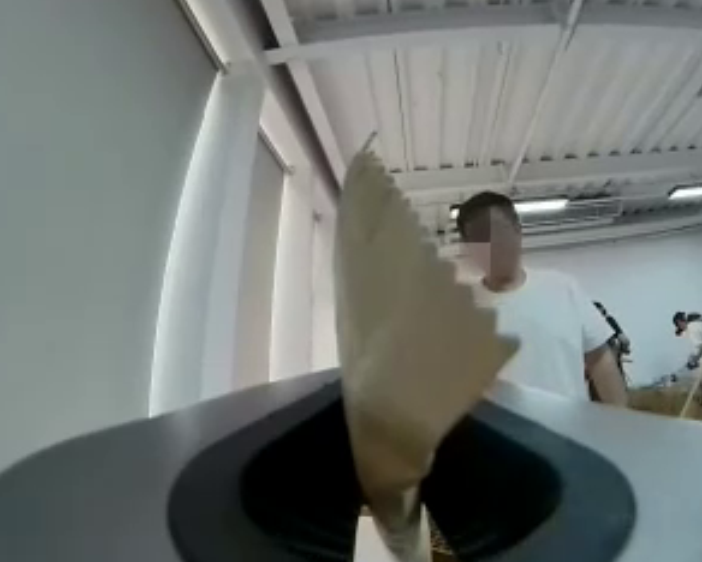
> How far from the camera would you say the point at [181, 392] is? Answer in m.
1.239 m
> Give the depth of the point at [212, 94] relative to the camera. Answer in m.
1.580 m
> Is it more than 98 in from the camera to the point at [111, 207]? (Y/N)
N
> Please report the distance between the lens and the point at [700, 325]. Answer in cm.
304.7 cm
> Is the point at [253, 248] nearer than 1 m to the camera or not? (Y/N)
N
